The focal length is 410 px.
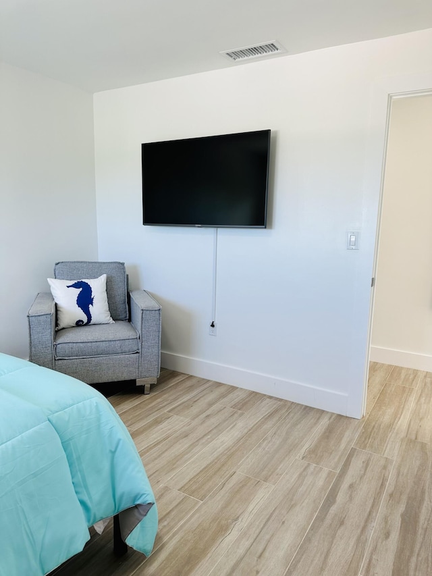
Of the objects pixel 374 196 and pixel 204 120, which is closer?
pixel 374 196

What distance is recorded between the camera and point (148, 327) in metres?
3.05

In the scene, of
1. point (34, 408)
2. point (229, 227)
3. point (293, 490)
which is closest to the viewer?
point (34, 408)

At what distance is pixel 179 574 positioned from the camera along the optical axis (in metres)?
1.57

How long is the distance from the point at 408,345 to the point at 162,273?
2.40m

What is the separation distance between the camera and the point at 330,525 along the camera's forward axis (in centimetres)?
185

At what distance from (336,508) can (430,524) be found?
410mm

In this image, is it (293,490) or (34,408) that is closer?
(34,408)

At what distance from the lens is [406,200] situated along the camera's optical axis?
12.3ft

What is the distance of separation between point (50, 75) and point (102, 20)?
49.5 inches

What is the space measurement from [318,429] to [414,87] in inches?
85.9

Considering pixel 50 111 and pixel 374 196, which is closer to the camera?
pixel 374 196

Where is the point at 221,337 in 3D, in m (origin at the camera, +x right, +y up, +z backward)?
(0.04, -0.41, -3.42)

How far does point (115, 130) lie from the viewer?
377 cm

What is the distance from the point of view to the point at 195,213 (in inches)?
130

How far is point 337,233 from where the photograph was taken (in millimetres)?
2799

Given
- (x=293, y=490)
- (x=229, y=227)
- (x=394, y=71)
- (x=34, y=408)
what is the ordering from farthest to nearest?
(x=229, y=227) > (x=394, y=71) > (x=293, y=490) > (x=34, y=408)

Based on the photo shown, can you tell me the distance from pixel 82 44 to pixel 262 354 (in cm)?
250

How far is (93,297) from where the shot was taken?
3.30 metres

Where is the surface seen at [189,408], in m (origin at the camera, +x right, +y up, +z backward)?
(-0.19, -0.86, -2.96)

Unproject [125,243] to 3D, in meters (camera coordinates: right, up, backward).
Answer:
(-0.85, 0.42, -3.87)

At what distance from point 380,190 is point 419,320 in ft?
5.66

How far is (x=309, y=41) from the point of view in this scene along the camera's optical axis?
2.57m
